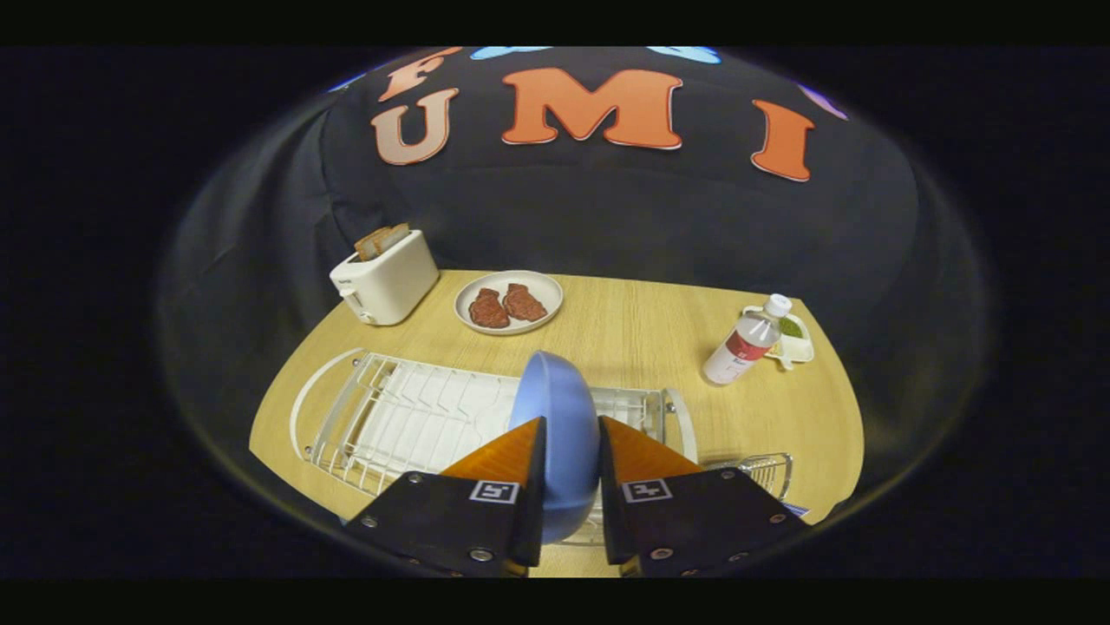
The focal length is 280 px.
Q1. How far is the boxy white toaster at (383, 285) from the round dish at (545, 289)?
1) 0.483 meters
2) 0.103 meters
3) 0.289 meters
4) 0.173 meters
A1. 3

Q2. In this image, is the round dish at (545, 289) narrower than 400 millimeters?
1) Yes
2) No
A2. 1

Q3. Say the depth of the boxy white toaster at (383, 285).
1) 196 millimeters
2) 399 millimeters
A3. 2

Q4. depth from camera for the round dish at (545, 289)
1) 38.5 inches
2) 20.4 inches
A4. 2

